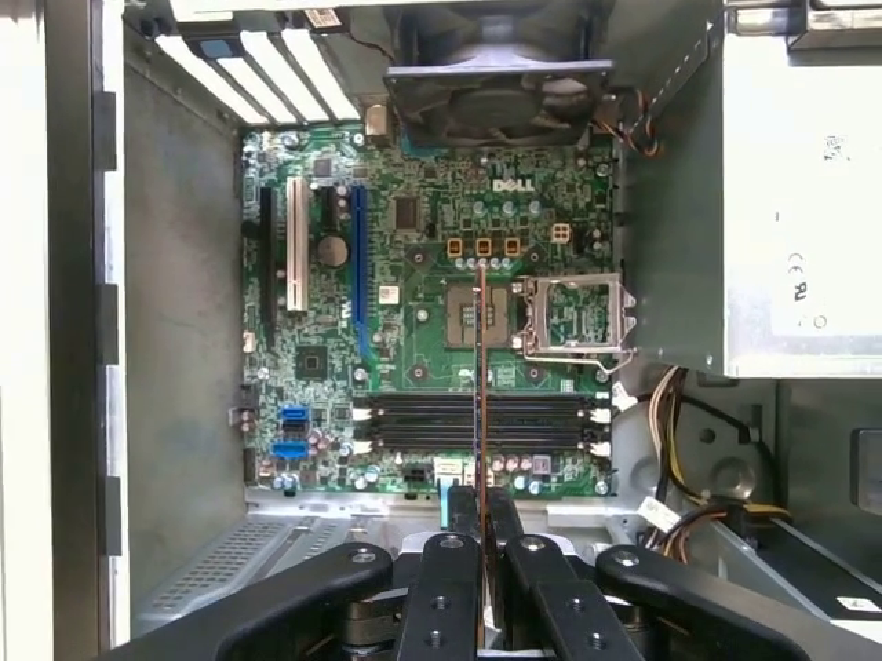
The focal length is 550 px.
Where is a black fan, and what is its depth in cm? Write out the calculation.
Position in the image: (494, 75)
Endpoints: (386, 75), (608, 71)
Size in pixels = sqrt((608 - 386)^2 + (75 - 71)^2) = 222 px
Real size ≈ 8.7 cm
Distance from the camera = focal length * real size / size in pixels = 550 * 8.7 / 222 = 21.6 cm
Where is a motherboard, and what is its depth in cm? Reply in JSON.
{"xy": [368, 234], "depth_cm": 35.9}
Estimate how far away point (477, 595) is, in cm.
9.3
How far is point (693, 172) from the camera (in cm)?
23.5
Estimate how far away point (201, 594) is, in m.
0.265
